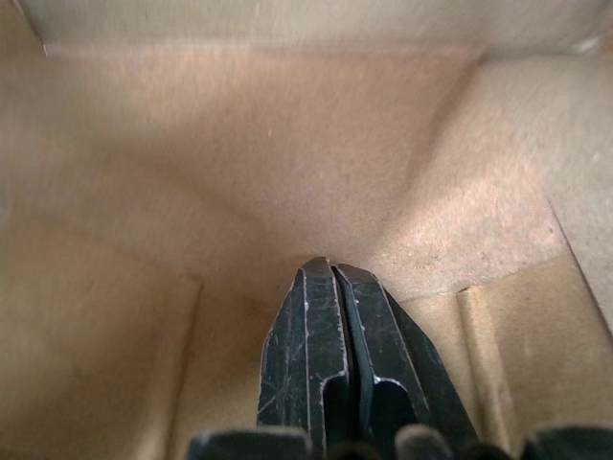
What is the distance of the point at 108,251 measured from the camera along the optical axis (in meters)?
0.094

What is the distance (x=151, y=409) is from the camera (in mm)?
84

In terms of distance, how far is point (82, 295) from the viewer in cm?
8.6

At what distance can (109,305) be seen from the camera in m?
0.089

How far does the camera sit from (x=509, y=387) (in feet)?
0.263

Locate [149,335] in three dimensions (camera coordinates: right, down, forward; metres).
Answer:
(-0.036, 0.026, 0.091)

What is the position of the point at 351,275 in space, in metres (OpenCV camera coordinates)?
(0.011, 0.010, 0.081)

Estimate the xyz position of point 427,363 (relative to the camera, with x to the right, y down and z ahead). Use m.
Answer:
(0.022, 0.023, 0.064)

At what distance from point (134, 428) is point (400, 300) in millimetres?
69

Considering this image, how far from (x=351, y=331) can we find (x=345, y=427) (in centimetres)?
1.6

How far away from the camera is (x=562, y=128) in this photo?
0.095m

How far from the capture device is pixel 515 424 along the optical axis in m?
0.076

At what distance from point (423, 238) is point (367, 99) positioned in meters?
0.040

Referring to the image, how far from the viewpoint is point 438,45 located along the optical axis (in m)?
0.098

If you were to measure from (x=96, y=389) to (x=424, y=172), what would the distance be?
9.4 cm

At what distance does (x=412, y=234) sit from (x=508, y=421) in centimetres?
4.6

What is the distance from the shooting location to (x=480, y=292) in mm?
94

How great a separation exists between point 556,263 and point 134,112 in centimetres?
11.3
